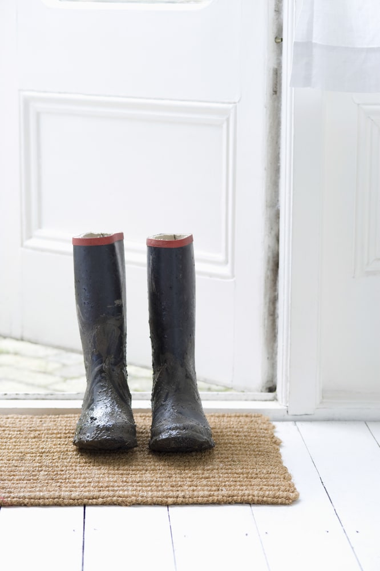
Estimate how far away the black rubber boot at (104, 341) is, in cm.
240.7
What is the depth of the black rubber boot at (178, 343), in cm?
240.6
